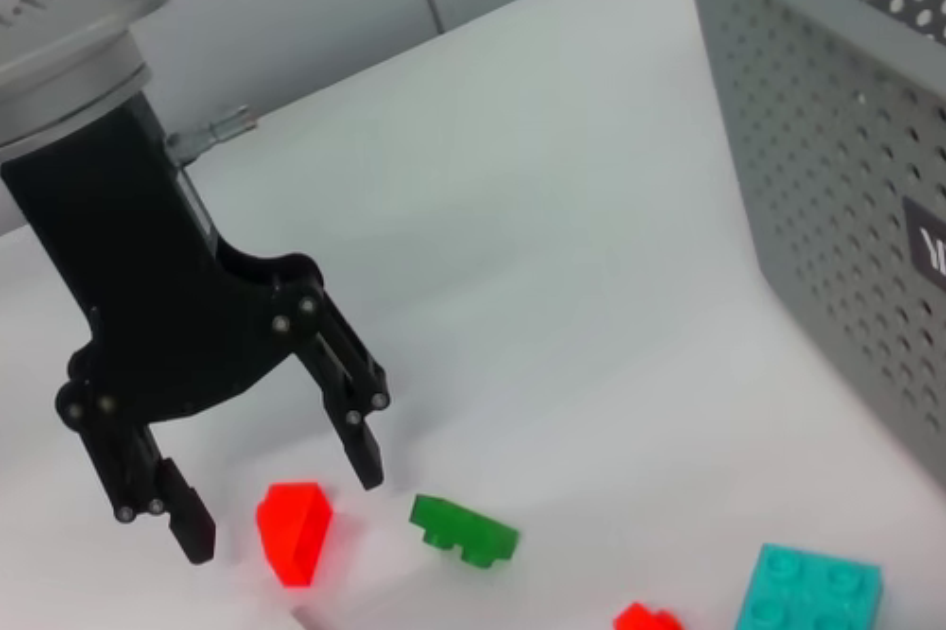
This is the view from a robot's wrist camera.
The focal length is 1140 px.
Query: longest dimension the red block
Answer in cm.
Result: roughly 3.4 centimetres
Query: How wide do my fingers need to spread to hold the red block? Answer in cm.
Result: roughly 2.4 centimetres
